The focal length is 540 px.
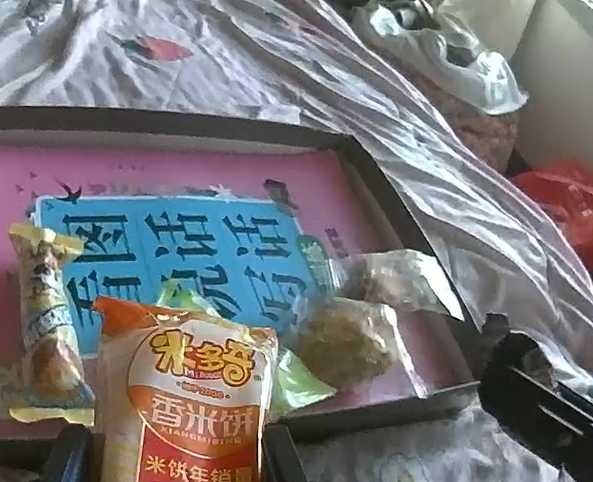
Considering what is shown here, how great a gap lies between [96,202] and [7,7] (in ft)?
1.081

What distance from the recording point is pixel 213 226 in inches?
13.19

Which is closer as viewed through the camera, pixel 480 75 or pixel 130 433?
pixel 130 433

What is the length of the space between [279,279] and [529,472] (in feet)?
0.643

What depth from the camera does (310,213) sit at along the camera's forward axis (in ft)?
1.255

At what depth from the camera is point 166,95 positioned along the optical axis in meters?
0.452

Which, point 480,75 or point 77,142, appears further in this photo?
point 480,75

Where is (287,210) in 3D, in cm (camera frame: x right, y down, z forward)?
(-0.6, -2.1, 37.7)

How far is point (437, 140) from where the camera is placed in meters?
0.563

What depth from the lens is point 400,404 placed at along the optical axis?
0.259m

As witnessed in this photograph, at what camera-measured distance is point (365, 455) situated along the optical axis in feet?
0.869

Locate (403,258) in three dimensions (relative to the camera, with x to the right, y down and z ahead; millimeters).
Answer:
(63, 9, 317)

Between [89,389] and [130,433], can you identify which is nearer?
[130,433]

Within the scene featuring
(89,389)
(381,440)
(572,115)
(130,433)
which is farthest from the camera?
(572,115)

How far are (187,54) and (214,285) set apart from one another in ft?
1.046

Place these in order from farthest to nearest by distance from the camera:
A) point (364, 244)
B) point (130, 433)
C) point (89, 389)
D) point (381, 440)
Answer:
point (364, 244), point (381, 440), point (89, 389), point (130, 433)

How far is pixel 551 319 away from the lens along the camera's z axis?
0.424 m

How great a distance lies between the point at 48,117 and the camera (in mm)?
324

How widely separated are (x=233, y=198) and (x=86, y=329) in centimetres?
14.8

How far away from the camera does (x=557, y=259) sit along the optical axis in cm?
47.0

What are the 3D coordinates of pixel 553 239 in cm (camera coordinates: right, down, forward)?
(25.9, -0.8, 50.1)

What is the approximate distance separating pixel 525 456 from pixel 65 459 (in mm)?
293

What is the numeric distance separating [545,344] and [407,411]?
199mm
